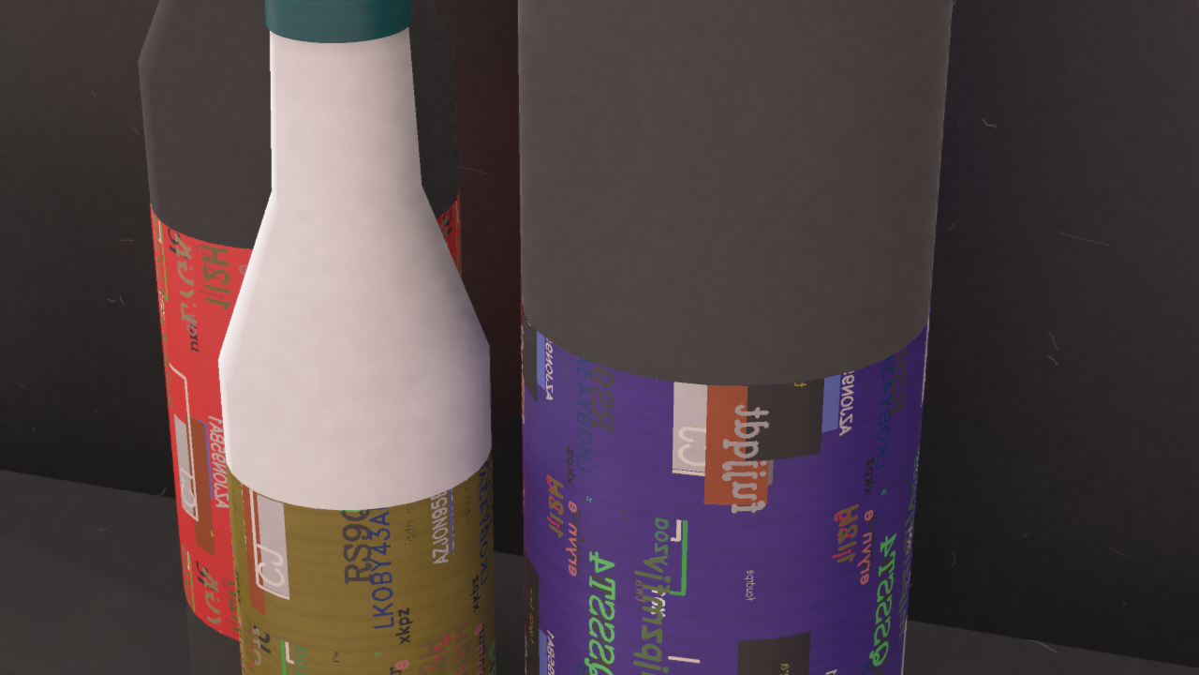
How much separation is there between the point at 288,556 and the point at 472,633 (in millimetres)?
49

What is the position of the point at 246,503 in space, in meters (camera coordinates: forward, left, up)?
(0.474, 0.077, -0.037)

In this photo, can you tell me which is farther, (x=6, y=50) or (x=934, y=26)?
(x=6, y=50)

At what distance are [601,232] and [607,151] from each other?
0.017m

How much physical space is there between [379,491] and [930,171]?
0.441ft

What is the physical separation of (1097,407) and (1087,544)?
4.3 centimetres

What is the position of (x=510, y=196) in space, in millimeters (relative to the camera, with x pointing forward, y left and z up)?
(622, 25, 41)

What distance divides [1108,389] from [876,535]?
0.157 m

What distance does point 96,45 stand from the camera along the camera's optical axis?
643mm

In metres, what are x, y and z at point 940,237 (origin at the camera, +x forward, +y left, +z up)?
(0.587, -0.093, 0.027)

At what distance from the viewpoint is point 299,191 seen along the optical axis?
1.477ft

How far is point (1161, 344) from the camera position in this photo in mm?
580

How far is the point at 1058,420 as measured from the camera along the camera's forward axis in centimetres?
59.8

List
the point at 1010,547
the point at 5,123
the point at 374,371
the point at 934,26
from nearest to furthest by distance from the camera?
1. the point at 934,26
2. the point at 374,371
3. the point at 1010,547
4. the point at 5,123

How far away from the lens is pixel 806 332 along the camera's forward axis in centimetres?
42.5

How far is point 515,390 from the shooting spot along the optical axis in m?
0.647

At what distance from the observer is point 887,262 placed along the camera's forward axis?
0.430 meters

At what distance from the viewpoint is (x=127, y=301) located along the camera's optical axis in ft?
2.222

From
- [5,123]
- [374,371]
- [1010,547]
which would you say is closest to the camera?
[374,371]

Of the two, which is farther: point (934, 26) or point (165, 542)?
point (165, 542)

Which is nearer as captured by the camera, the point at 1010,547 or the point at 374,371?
the point at 374,371

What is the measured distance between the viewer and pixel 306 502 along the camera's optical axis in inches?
18.26

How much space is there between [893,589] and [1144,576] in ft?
0.541
